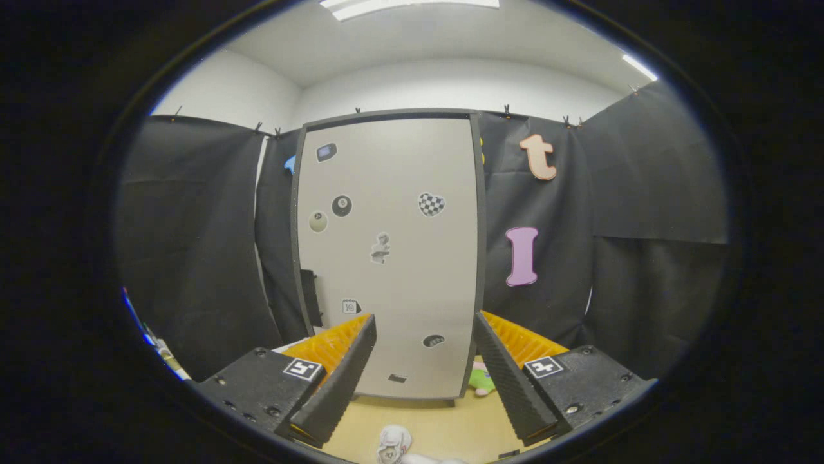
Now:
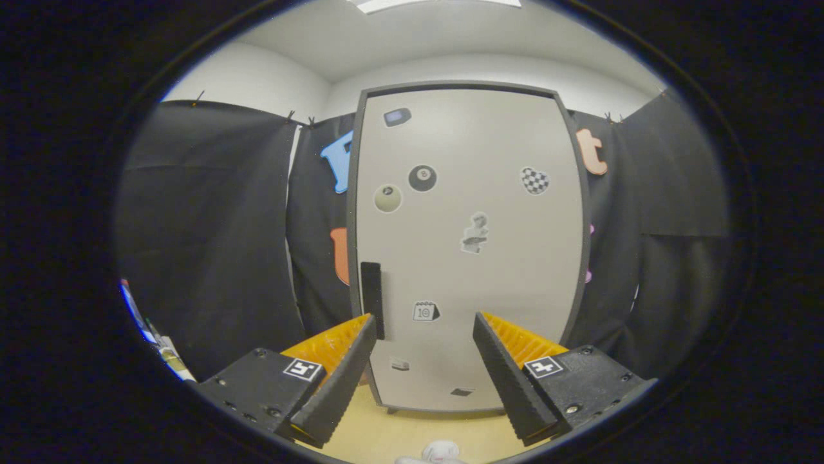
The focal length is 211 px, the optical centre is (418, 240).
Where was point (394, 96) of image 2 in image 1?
[326, 131]
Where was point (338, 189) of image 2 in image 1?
hidden
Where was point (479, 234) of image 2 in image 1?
[383, 249]
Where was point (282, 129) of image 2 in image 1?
[251, 141]
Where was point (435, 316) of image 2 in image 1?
[358, 310]
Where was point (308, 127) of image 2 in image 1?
[274, 137]
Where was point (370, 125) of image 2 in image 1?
[306, 159]
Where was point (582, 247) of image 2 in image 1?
[478, 257]
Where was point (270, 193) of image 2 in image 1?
[240, 202]
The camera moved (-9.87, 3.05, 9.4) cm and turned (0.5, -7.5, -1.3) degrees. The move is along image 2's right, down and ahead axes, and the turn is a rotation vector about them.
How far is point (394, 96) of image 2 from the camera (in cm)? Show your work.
Same point in image 1: (326, 131)
Lens distortion: too large to triangulate
Depth by eye ≈ 30.1 cm
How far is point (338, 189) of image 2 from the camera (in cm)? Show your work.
Same point in image 1: hidden, so can't triangulate
Depth by eye ≈ 95.3 cm
